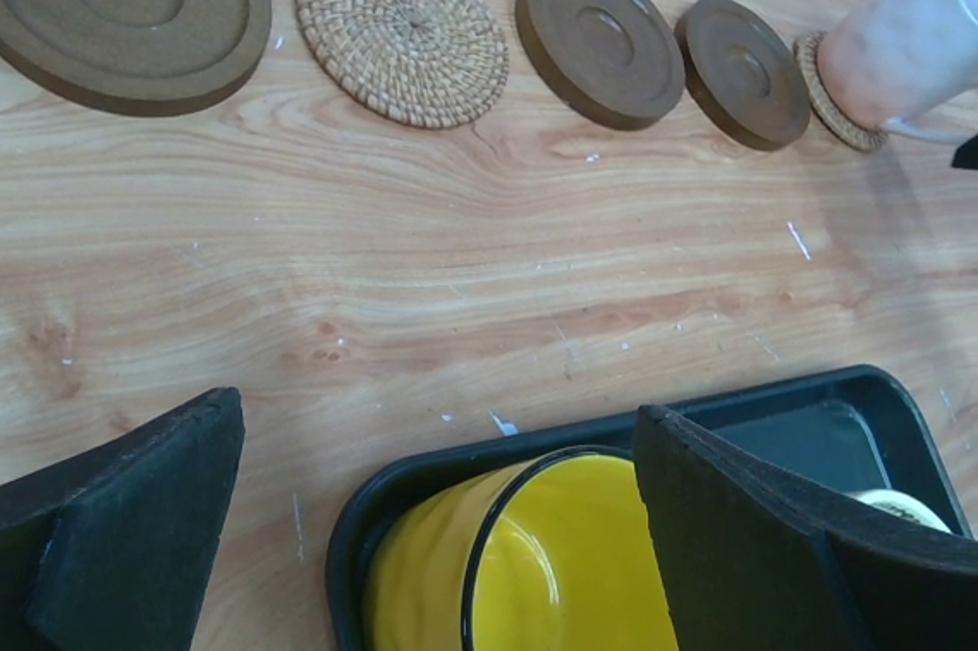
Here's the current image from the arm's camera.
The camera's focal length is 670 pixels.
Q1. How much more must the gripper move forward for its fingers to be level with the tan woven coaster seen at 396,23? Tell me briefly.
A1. Something like 23 cm.

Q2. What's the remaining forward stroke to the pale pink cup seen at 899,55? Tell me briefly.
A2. The pale pink cup seen at 899,55: 33 cm.

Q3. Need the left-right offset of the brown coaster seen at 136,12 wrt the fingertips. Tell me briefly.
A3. 12 cm to the left.

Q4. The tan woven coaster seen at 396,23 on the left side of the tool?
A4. yep

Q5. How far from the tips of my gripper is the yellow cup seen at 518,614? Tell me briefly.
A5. 13 cm from the fingertips.

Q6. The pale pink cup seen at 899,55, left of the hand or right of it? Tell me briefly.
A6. Right, no doubt.

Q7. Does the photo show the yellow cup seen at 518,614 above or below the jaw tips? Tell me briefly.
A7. In the photo, the yellow cup seen at 518,614 is below the jaw tips.

